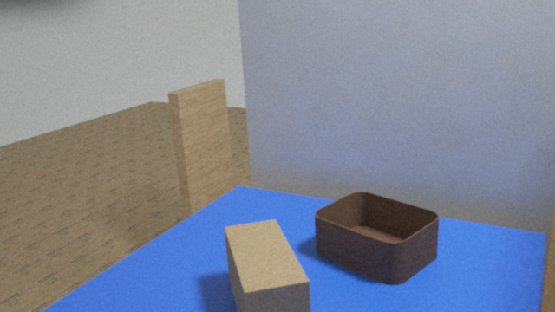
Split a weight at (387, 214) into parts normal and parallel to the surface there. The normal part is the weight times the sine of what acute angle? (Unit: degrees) 0 deg
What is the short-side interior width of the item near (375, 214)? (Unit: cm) 14.9 cm
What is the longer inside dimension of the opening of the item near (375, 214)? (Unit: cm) 18.6 cm
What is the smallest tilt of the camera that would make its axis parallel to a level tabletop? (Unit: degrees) 18 deg
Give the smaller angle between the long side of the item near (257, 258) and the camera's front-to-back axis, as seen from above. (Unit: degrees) 12 deg
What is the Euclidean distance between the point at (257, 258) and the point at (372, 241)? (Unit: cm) 20.6 cm
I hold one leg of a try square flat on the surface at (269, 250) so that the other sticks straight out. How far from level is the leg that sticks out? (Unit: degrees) 90 deg
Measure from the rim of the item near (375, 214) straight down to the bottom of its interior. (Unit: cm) 7.6 cm
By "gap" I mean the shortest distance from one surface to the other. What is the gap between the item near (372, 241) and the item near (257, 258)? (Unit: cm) 8.8 cm
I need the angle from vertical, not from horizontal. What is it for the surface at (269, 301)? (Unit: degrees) 0 deg
